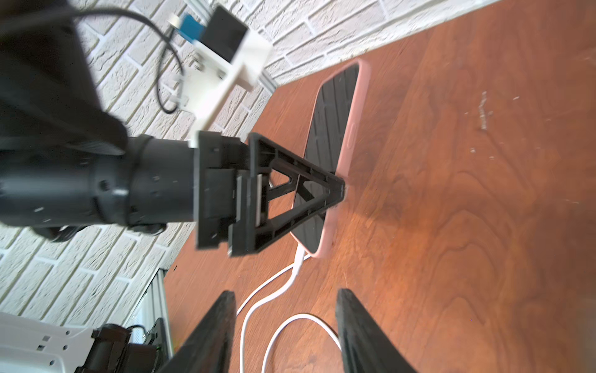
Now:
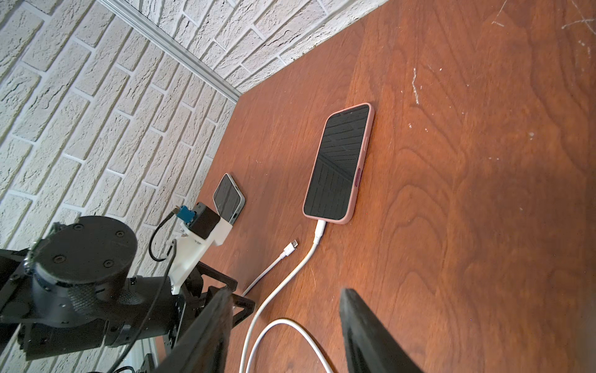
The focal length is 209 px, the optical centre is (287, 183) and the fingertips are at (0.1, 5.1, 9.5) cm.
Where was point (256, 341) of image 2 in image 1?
[276, 331]
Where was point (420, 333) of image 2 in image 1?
[463, 359]
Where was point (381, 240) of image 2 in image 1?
[427, 259]
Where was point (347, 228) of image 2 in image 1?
[388, 240]
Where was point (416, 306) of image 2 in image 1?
[460, 331]
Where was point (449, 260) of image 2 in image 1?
[505, 294]
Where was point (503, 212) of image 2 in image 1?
[576, 258]
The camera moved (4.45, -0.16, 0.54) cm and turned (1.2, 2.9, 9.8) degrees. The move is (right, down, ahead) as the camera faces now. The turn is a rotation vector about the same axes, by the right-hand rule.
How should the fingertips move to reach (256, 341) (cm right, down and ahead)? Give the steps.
Same point in image 1: (276, 331)
Lens distortion: small
Corrected for the turn = (276, 331) rotated by (-1.2, -2.9, -9.8) degrees = (291, 338)
Disparity in x = 291 - 256 = 35 px
Pixels from centre = 291 - 287 = 4 px
Depth = (focal length * move right - pixels from centre * move ahead) / disparity = (209 * 4.45 - 4 * 0.54) / 35 = (930.05 - 2.16) / 35 = 927.89 / 35 = 26.5 cm
Right of the camera: about -3.9 cm
Down from the camera: about 18.8 cm
Offset = (right, down, depth) - fingertips = (-3.9, 18.8, 26.5) - (0.1, 5.1, 9.5) = (-4.0, 13.7, 17.0) cm
If I closed now, would that point be between the fingertips? no
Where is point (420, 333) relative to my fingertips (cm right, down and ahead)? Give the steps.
Same point in image 1: (463, 359)
Lens distortion: small
Corrected for the turn = (463, 359) rotated by (-1.2, -2.9, -9.8) degrees = (475, 328)
Disparity in x = 475 - 420 = 55 px
Pixels from centre = 475 - 287 = 188 px
Depth = (focal length * move right - pixels from centre * move ahead) / disparity = (209 * 4.45 - 188 * 0.54) / 55 = (930.05 - 101.52) / 55 = 828.53 / 55 = 15.1 cm
Right of the camera: about 9.6 cm
Down from the camera: about 10.1 cm
Offset = (right, down, depth) - fingertips = (9.6, 10.1, 15.1) - (0.1, 5.1, 9.5) = (9.5, 5.0, 5.6) cm
If I closed now, would that point be between the fingertips? no
